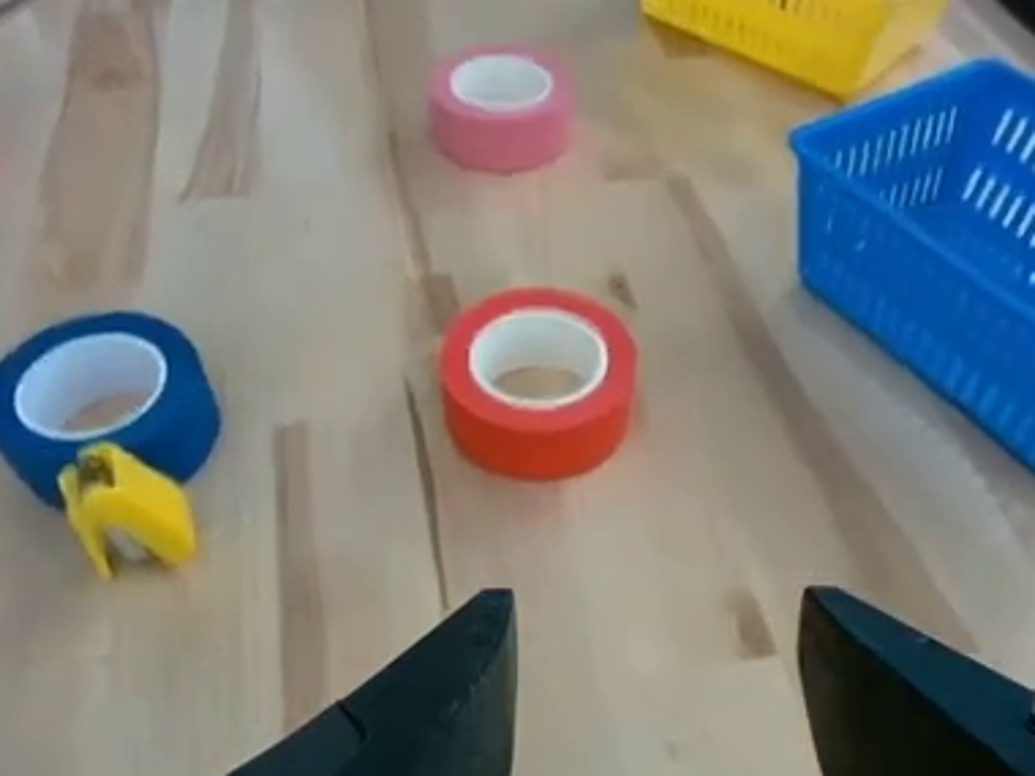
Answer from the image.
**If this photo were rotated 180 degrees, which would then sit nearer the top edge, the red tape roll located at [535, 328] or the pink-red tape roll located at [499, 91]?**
The red tape roll

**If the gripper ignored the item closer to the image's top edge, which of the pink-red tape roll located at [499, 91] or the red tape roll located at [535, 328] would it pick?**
The red tape roll

